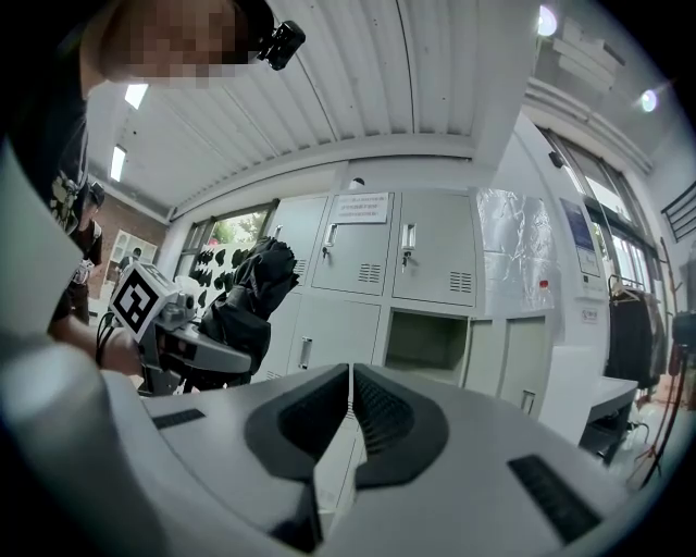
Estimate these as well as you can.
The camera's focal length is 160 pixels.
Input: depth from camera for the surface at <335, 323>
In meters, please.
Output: Its depth is about 0.530 meters.
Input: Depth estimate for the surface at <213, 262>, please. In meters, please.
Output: Around 2.089 meters.
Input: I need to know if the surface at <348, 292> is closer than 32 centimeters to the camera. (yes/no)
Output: no
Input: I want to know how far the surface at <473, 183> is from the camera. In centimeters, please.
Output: Approximately 98.7 centimeters.
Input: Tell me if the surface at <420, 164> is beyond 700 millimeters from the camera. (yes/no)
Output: yes
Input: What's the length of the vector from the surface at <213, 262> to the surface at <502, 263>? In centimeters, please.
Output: Just about 313.9 centimeters.
